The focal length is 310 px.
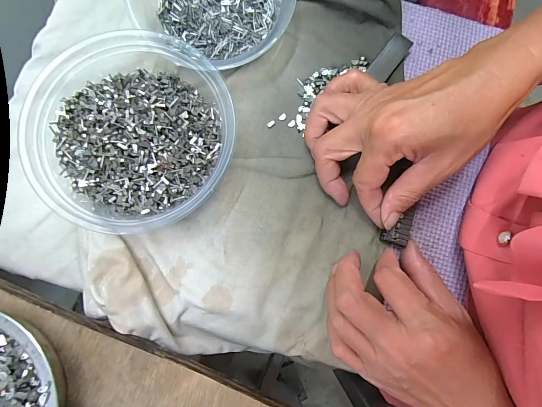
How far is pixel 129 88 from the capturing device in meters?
0.22

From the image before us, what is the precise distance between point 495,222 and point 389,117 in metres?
0.12

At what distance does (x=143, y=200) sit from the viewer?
0.691ft

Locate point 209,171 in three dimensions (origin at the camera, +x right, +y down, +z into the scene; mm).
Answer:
(-43, -23, 221)

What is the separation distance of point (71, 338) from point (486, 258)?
28.5cm

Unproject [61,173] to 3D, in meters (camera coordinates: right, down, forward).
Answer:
(-0.142, -0.020, 0.213)

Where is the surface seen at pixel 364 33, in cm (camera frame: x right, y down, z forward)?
(8.0, -14.7, 27.1)

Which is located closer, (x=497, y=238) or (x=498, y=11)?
(x=497, y=238)

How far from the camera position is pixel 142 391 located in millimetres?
199

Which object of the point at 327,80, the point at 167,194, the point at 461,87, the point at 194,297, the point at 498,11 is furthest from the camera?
the point at 498,11

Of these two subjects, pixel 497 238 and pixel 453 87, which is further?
pixel 497 238

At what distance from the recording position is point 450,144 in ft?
0.60

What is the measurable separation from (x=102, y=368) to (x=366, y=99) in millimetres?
247

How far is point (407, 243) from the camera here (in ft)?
0.77

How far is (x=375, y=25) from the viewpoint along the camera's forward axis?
27.0 cm

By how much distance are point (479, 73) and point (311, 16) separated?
0.14 meters

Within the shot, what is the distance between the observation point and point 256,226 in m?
0.24

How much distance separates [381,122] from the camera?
18.9 centimetres

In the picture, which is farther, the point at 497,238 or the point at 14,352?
the point at 497,238

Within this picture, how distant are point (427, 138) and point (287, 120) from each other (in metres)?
0.11

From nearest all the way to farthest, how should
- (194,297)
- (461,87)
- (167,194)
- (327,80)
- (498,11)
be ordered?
(461,87), (167,194), (194,297), (327,80), (498,11)

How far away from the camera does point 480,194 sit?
0.773 feet

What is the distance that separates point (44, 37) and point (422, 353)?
37.8 cm
